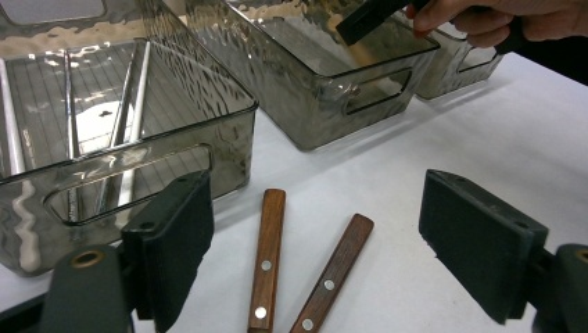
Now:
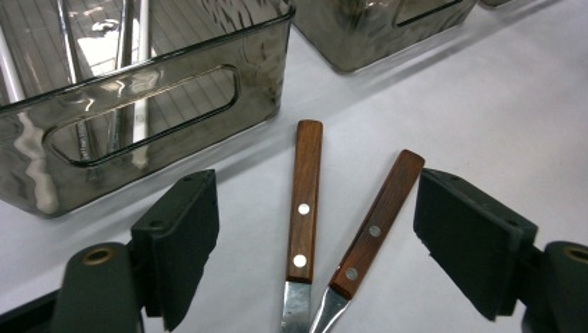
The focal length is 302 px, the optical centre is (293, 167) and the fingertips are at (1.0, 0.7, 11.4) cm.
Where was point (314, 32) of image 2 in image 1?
[280, 118]
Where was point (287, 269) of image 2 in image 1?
[249, 321]
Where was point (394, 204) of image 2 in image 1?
[347, 261]
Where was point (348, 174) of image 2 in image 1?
[308, 235]
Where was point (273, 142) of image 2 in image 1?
[243, 208]
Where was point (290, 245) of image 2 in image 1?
[253, 299]
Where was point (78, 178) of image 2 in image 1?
[63, 237]
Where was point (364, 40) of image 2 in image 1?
[321, 125]
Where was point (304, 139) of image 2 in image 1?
[269, 205]
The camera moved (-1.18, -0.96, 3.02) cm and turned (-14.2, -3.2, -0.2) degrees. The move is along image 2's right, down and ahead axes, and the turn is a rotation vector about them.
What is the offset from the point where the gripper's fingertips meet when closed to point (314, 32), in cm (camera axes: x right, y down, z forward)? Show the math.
In image 1: (280, 118)
Lens distortion: small
Without the rotation = (280, 118) rotated by (14.2, 3.2, 0.2) degrees = (297, 36)
Shift in x = 297 - 314 = -17 px
Pixels from centre = 297 - 293 = 4 px
Depth = (focal length * move right - pixels from centre * move ahead) / shift = (302 * (-1.18) - 4 * 3.02) / (-17) = (-356.36 - 12.08) / (-17) = -368.44 / (-17) = 21.7 cm
Right of the camera = (x - centre x) * depth / focal length = (314 - 293) * 21.7 / 302 = 1.5 cm
Down from the camera = (y - centre y) * depth / focal length = (32 - 167) * 21.7 / 302 = -9.7 cm
From the fingertips = (right, down, depth) - fingertips = (1.5, -9.7, 21.7) - (1.0, 0.7, 11.4) = (0.5, -10.4, 10.3) cm
Between the fingers? no
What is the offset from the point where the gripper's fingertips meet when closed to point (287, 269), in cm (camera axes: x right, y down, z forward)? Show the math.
In image 1: (249, 321)
Lens distortion: small
Without the rotation = (249, 321) rotated by (14.2, 3.2, 0.2) degrees = (269, 235)
Shift in y = 235 - 269 = -34 px
Pixels from centre = 235 - 167 = 68 px
Depth = (focal length * move down - pixels from centre * move ahead) / shift = (302 * (-0.96) - 68 * 3.02) / (-34) = (-289.92 - 205.36) / (-34) = -495.28 / (-34) = 14.6 cm
Right of the camera = (x - centre x) * depth / focal length = (287 - 293) * 14.6 / 302 = -0.3 cm
Down from the camera = (y - centre y) * depth / focal length = (269 - 167) * 14.6 / 302 = 4.9 cm
From the fingertips = (right, down, depth) - fingertips = (-0.3, 4.9, 14.6) - (1.0, 0.7, 11.4) = (-1.3, 4.2, 3.2) cm
Between the fingers? no
